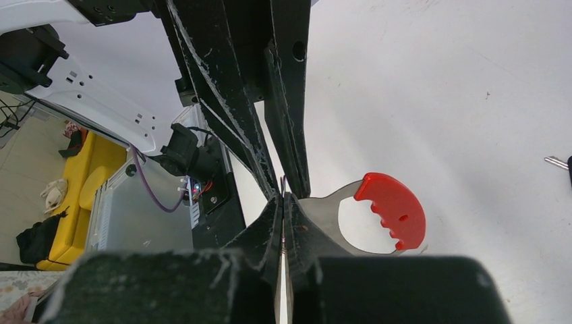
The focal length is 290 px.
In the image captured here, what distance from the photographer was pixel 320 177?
47.1 cm

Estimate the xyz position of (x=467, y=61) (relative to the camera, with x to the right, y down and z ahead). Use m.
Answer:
(0.256, -0.146, 0.408)

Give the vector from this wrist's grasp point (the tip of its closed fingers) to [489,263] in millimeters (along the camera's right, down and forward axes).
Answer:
(209, 84, 146)

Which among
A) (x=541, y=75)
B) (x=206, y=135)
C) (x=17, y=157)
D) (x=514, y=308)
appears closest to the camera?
(x=514, y=308)

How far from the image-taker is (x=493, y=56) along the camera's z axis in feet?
1.276

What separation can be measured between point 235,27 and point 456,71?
0.390 metres

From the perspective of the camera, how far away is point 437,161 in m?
0.372

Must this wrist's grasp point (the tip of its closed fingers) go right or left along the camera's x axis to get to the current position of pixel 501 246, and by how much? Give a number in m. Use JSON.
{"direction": "right", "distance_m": 0.222}

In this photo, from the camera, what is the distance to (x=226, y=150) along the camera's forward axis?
2.153 ft

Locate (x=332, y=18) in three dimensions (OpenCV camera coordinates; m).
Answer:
(0.102, -0.321, 0.637)

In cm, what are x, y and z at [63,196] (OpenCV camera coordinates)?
(-187.8, 27.1, 242.3)

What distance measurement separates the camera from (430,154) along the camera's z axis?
15.02 inches

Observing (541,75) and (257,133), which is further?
(541,75)

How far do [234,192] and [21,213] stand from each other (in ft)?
8.757

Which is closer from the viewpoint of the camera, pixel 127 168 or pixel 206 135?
pixel 206 135

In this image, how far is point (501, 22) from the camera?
1.323ft

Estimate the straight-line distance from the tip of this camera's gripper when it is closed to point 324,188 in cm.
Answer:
31.4

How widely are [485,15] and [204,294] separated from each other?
1.794 ft

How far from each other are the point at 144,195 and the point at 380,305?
33.83 inches

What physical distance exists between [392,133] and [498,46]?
0.585ft

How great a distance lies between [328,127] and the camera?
0.506 m

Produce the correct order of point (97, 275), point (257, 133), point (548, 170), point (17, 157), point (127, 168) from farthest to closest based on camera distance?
point (17, 157)
point (127, 168)
point (548, 170)
point (257, 133)
point (97, 275)

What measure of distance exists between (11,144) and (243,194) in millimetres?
3059

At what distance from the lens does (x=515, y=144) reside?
1.079 feet

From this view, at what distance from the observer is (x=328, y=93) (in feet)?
1.779

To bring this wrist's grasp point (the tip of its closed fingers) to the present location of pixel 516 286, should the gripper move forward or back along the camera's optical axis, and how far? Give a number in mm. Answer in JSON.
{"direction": "forward", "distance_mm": 127}

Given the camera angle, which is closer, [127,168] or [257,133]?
[257,133]
